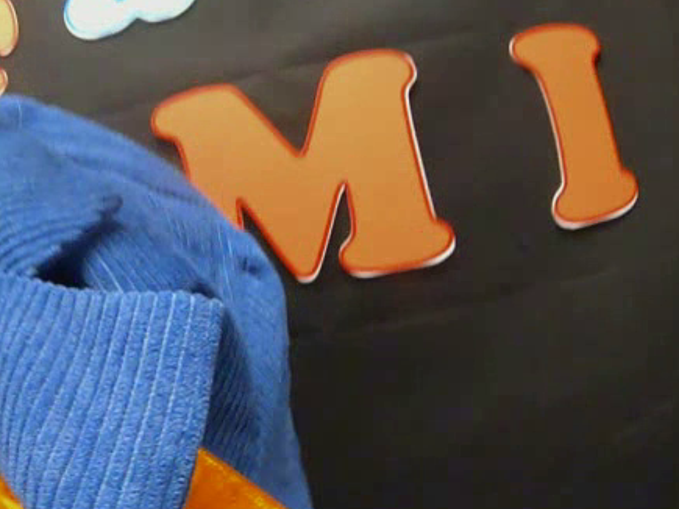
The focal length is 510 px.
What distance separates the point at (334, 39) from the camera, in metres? It's 0.667 metres away.
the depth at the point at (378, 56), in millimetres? That's 668 millimetres.
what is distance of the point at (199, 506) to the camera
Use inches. About 3.8 inches.
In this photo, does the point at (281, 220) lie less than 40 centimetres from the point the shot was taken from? nope
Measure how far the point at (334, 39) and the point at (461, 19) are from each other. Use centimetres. approx 20.3 centimetres
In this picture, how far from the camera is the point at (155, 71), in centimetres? The depth is 67.0 centimetres.
